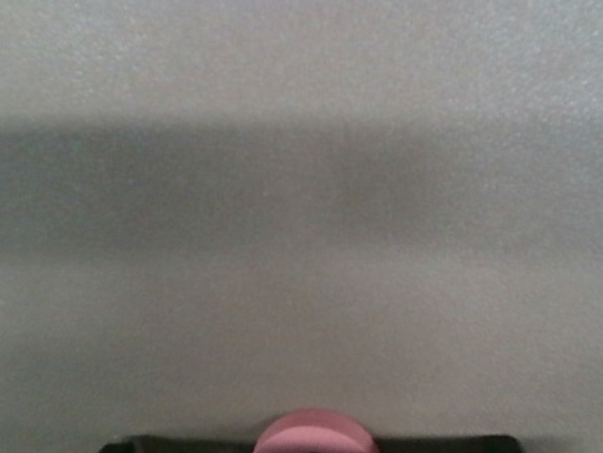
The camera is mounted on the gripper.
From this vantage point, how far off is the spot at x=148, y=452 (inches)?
5.9 in
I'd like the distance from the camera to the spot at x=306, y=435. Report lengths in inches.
5.3 in
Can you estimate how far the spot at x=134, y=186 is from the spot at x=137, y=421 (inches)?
2.3 in
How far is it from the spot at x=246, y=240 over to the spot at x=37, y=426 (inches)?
2.8 in
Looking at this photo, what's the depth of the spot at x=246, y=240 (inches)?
5.3 in
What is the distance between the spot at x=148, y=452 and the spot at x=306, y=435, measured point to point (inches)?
1.7 in
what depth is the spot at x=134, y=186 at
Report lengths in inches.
5.4 in
